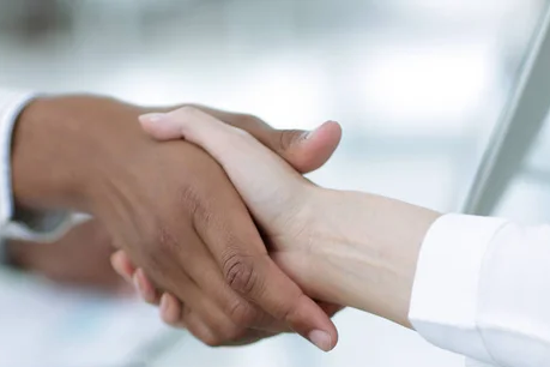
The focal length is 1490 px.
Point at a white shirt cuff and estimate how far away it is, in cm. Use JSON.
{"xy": [453, 283], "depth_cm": 74.6}
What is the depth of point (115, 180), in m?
0.94
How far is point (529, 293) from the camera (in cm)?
72.1
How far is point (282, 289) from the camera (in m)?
0.87
